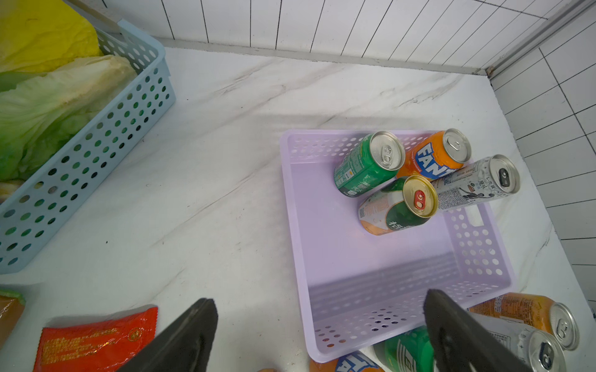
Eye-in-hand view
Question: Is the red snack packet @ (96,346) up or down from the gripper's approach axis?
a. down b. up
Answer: a. down

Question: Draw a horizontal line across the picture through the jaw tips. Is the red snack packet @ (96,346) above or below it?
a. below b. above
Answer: a. below

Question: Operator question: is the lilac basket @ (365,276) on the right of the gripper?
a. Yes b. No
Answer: a. Yes

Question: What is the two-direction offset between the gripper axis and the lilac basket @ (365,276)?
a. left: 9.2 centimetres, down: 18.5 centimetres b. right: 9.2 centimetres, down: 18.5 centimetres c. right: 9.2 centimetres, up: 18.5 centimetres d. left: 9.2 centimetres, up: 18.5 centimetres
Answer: b. right: 9.2 centimetres, down: 18.5 centimetres

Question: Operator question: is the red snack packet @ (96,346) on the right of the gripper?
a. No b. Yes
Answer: a. No

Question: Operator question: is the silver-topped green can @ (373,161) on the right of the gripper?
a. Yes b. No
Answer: a. Yes

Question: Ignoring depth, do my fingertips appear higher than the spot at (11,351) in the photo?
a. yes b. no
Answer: a. yes

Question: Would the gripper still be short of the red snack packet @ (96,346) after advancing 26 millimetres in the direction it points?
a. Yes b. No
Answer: a. Yes

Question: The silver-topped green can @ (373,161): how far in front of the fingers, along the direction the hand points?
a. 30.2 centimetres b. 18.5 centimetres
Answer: b. 18.5 centimetres

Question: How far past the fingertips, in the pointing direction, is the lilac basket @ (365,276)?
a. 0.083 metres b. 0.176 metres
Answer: b. 0.176 metres

